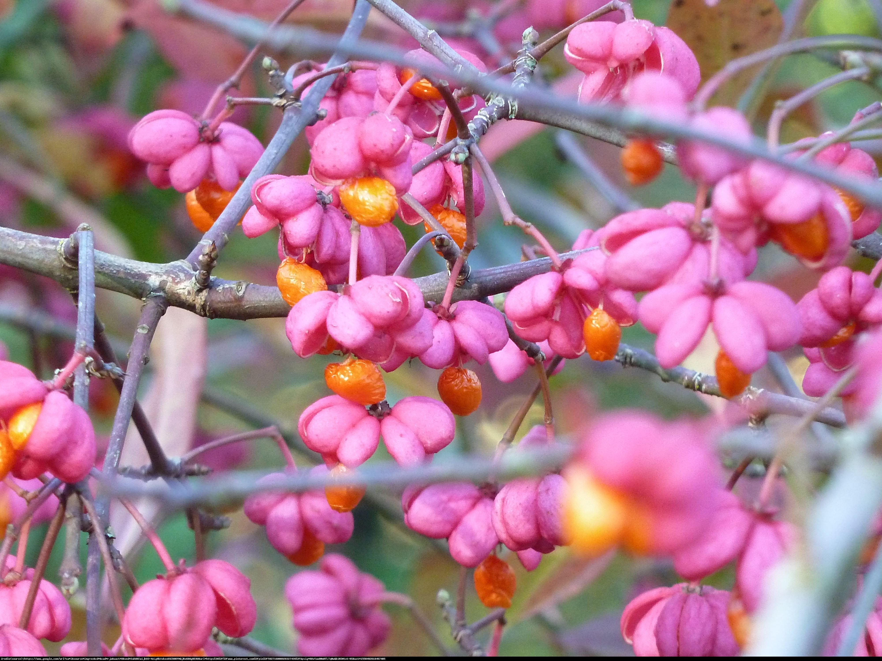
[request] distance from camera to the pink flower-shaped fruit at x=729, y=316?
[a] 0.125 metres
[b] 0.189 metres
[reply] [a]
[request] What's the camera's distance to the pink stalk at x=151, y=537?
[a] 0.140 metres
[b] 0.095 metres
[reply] [a]
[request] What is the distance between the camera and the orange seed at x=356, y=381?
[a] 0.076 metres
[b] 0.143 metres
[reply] [b]
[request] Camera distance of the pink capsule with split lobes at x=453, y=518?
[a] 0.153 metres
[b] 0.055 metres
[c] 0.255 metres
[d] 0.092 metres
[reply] [a]
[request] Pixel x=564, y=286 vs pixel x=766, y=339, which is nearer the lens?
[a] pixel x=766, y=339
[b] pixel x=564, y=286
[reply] [a]
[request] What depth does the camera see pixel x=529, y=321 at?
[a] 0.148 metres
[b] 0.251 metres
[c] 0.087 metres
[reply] [a]
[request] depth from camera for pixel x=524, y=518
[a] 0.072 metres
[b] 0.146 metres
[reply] [b]
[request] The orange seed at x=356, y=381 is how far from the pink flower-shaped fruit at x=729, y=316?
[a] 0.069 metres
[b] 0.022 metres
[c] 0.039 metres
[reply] [c]
